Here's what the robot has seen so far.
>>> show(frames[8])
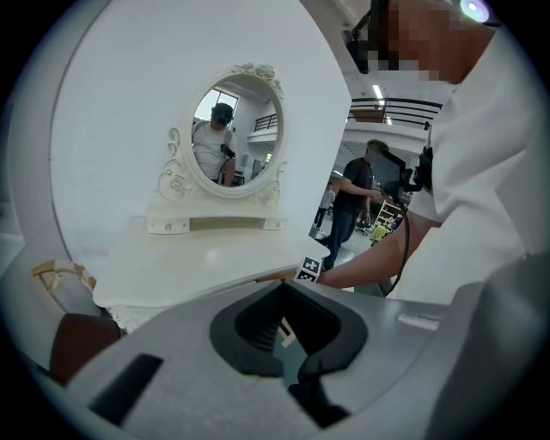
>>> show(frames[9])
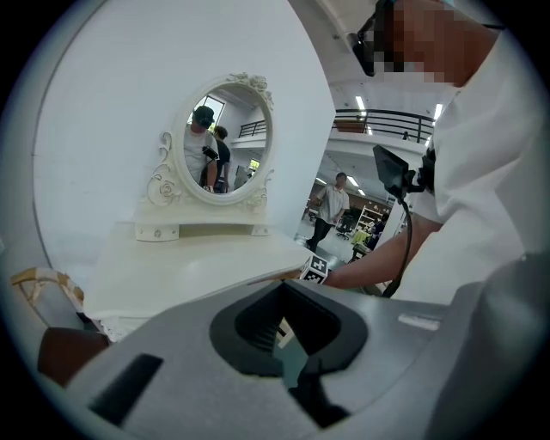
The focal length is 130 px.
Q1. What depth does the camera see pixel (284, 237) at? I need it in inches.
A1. 39.0 in

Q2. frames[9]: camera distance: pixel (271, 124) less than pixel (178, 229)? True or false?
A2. False

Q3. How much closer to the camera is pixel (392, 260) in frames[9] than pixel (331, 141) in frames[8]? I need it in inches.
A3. 30.5 in

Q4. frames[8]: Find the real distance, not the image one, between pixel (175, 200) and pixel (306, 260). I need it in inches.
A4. 24.5 in

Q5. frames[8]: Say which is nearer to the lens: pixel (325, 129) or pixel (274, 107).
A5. Pixel (274, 107)

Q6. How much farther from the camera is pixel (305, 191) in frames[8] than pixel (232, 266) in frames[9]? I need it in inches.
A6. 23.1 in

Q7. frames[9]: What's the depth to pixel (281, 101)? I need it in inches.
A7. 26.7 in

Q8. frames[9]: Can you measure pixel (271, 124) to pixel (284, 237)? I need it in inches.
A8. 30.9 in

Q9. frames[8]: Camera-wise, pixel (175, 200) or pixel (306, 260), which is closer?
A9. Pixel (306, 260)

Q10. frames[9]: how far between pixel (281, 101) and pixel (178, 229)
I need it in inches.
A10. 37.7 in

